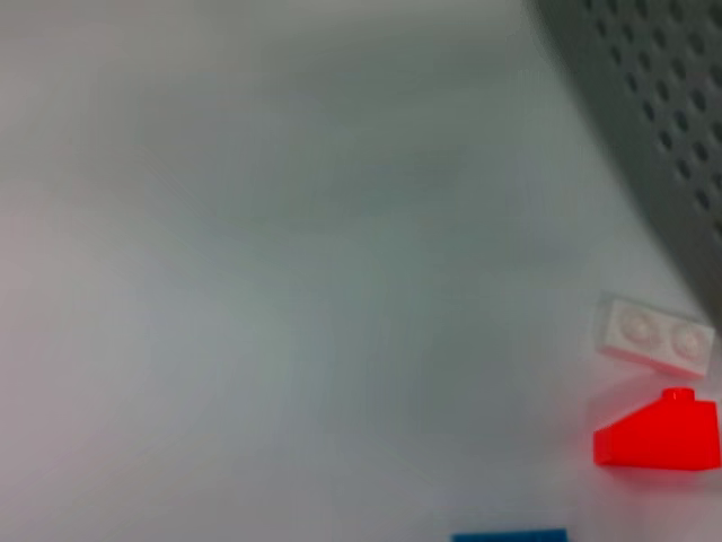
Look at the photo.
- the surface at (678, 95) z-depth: 185 mm.
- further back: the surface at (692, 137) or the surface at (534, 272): The surface at (534, 272).
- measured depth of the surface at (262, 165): 247 mm.
